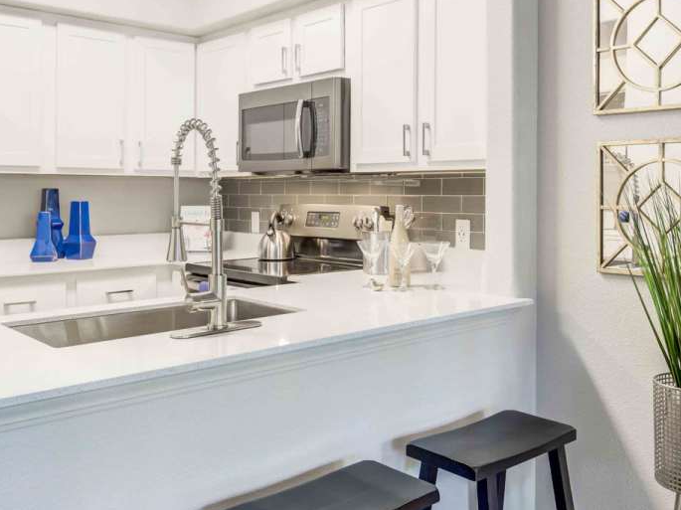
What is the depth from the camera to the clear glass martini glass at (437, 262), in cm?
288.7
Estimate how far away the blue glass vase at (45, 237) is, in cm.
361.3
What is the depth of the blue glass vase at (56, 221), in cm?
384.0
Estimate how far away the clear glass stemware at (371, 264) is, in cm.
260.4
